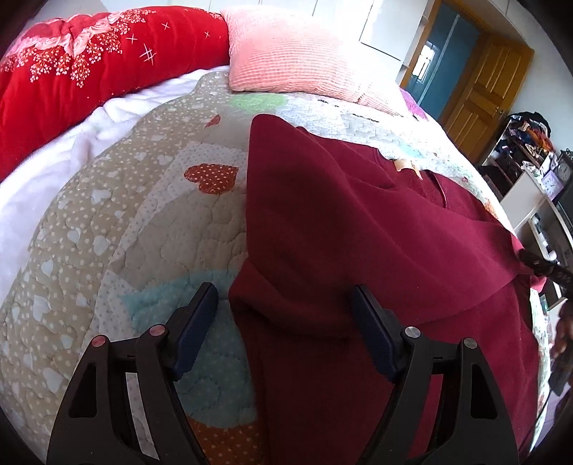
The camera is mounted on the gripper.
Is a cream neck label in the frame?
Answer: yes
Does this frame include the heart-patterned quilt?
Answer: yes
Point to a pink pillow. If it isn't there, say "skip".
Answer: (286, 53)
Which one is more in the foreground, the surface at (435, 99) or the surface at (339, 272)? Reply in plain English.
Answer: The surface at (339, 272) sits closer.
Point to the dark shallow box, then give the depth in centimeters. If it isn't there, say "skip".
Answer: skip
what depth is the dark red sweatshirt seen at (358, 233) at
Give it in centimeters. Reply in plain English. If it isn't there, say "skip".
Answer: Approximately 12.8 cm.
